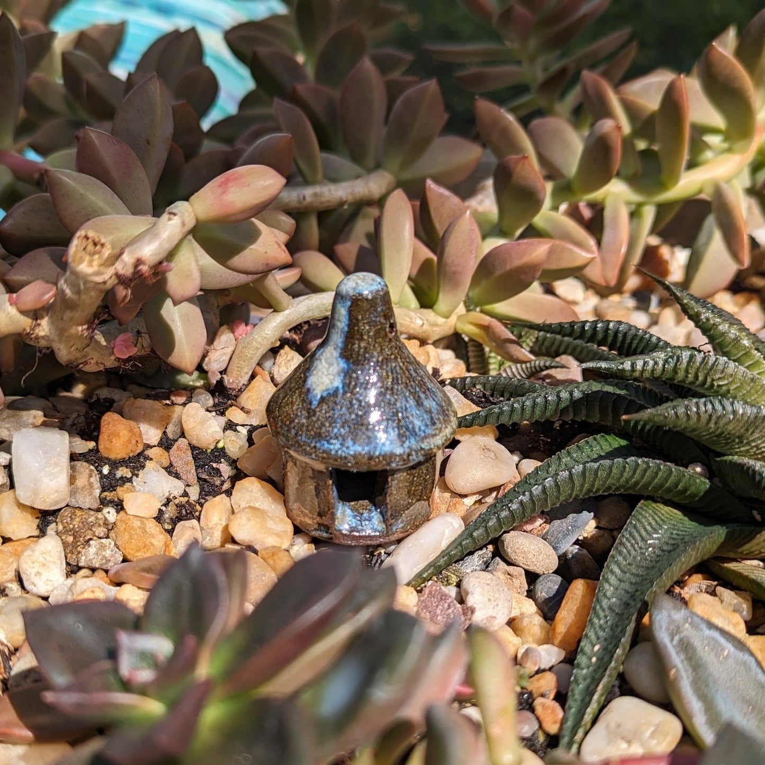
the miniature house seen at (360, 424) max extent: 5.0 centimeters
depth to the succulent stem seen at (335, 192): 30.8 centimeters
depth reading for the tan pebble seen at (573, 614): 23.6 centimeters
